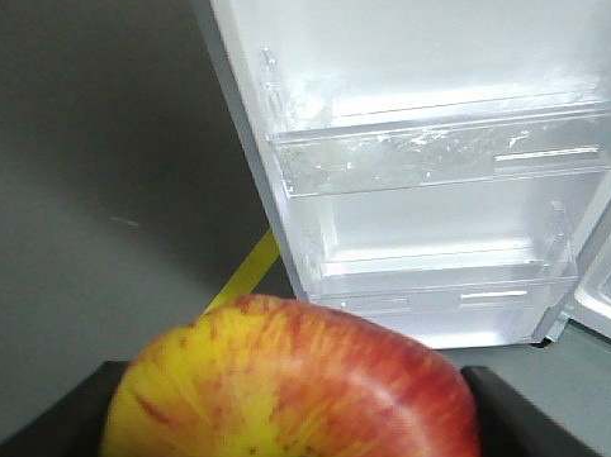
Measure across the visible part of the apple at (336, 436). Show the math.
True size ≈ 6.0 cm
Opposite edges: (104, 436), (477, 436)
Size in the image = 477 - 104 = 373 px
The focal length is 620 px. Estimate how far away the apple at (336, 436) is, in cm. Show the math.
Distance = focal length × true size / size in the image = 620 × 6.0 / 373 = 10.0 cm
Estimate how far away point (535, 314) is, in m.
0.946
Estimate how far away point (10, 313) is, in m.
1.292
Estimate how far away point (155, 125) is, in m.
1.483
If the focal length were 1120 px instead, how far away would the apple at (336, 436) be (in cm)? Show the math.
Distance = focal length × true size / size in the image = 1120 × 6.0 / 373 = 18.0 cm
